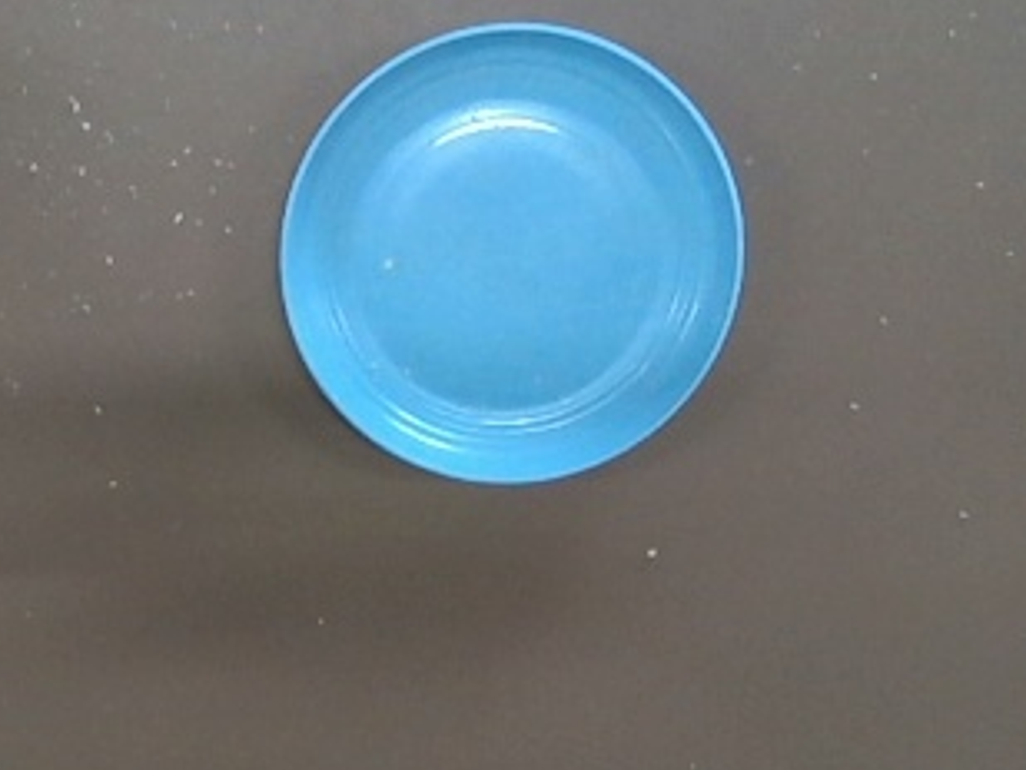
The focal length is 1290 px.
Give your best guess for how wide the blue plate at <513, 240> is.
about 197 mm
